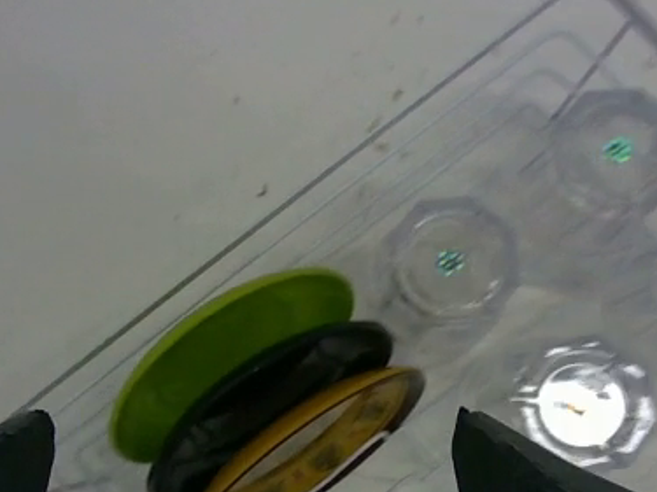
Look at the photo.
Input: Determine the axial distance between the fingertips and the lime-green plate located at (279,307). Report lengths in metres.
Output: 0.140 m
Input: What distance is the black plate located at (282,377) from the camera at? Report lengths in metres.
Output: 0.297 m
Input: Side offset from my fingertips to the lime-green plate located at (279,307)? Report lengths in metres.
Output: right: 0.007 m
